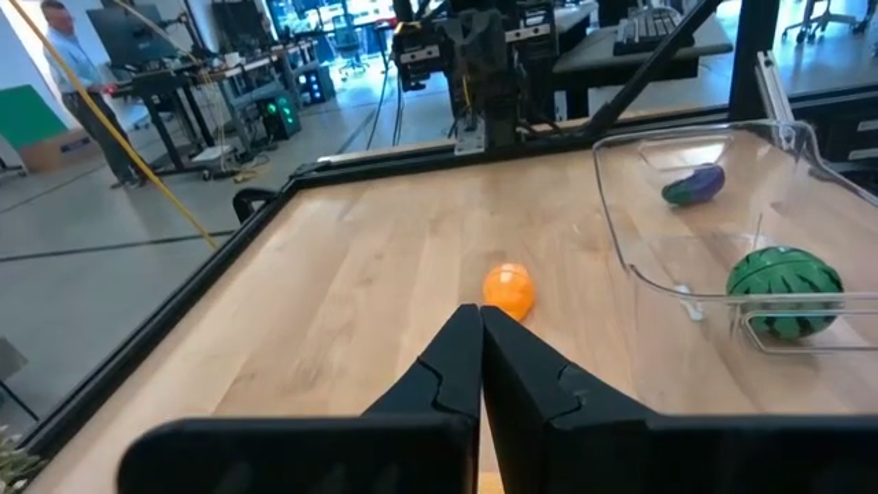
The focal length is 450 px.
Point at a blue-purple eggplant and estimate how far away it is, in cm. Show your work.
Position in the image: (690, 191)
Endpoints: (669, 202), (723, 173)
Size in the image = sqrt((723 - 669)**2 + (202 - 173)**2) = 61 px
Real size ~ 7.0 cm
Depth = focal length * real size / size in the image = 450 * 7.0 / 61 = 51.6 cm
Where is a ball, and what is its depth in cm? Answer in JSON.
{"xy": [778, 269], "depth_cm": 28.1}
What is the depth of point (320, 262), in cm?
53.0
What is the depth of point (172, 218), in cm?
316.2
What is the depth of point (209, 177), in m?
3.834
